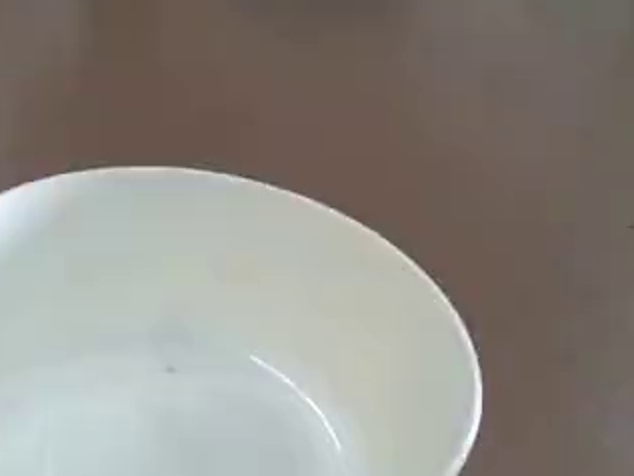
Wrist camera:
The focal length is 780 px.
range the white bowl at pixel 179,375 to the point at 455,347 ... 7.1 cm
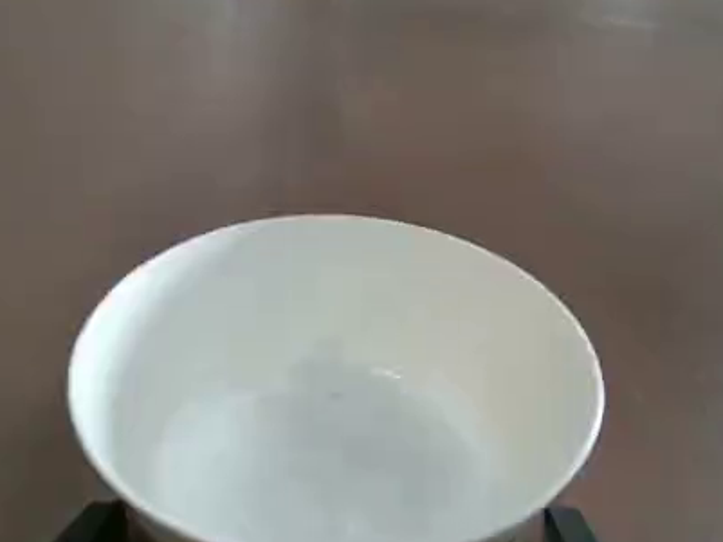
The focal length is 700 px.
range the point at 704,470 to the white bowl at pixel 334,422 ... 11.4 cm
